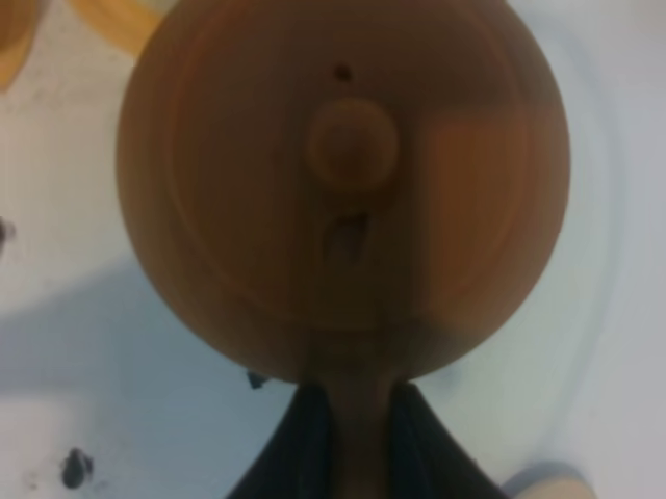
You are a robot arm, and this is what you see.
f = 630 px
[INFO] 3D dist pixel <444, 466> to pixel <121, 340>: 12.6 centimetres
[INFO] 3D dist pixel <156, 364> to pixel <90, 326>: 2.4 centimetres
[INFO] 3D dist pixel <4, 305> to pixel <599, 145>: 25.0 centimetres
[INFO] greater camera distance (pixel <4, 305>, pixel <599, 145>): pixel <599, 145>
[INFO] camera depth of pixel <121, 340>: 18.6 centimetres
